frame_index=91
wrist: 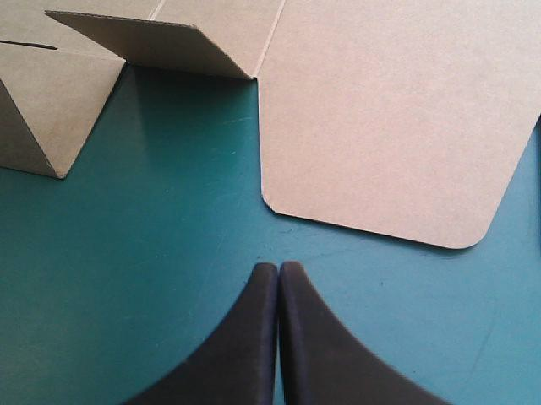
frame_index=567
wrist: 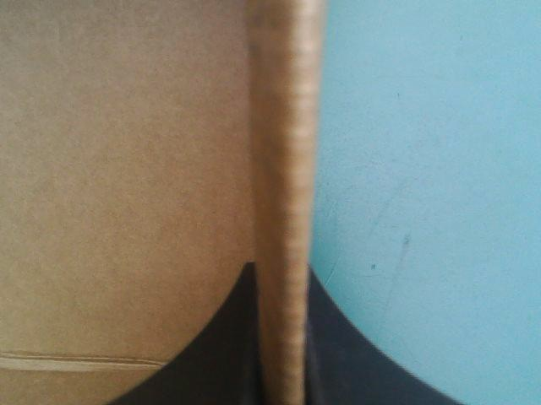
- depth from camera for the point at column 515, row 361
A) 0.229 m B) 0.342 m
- B) 0.342 m
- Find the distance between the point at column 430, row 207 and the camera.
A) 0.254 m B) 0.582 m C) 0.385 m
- C) 0.385 m
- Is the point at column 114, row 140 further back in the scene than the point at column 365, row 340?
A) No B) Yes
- B) Yes
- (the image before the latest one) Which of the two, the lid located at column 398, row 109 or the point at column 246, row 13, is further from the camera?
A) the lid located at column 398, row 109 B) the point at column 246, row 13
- B) the point at column 246, row 13
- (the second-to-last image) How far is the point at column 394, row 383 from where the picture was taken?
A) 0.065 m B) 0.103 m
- A) 0.065 m
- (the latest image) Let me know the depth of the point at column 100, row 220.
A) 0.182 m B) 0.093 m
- A) 0.182 m
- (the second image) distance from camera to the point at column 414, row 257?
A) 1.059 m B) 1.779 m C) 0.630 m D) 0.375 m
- D) 0.375 m
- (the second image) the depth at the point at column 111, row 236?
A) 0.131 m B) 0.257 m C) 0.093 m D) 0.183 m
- D) 0.183 m
